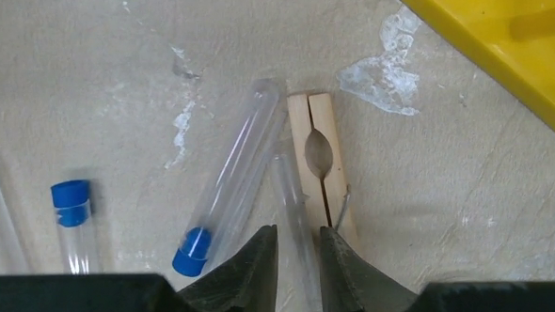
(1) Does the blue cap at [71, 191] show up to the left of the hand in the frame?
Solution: yep
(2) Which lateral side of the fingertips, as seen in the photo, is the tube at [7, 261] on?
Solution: left
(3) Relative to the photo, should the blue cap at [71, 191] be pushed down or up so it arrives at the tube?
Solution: down
